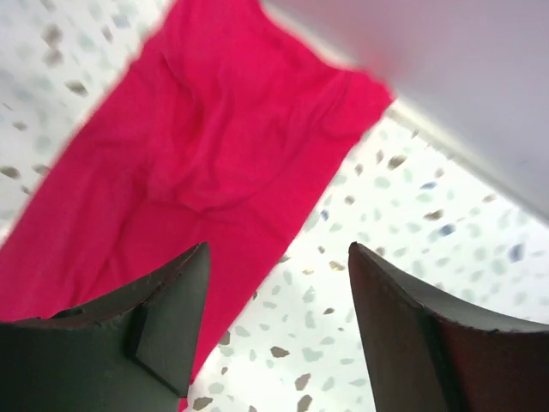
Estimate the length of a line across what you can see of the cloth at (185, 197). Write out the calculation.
True span ≈ 24.0 cm
Edge pixels: (84, 125), (276, 262)
Apparent span = √((276 − 84)² + (262 − 125)²) = 236 px
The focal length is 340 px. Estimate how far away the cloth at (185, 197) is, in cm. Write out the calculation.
Depth = focal length × true span / apparent span = 340 × 24.0 / 236 = 34.6 cm
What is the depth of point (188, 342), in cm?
11.5
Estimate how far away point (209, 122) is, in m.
0.34
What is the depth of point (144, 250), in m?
0.34
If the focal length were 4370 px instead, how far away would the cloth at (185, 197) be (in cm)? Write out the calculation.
Depth = focal length × true span / apparent span = 4370 × 24.0 / 236 = 444.4 cm
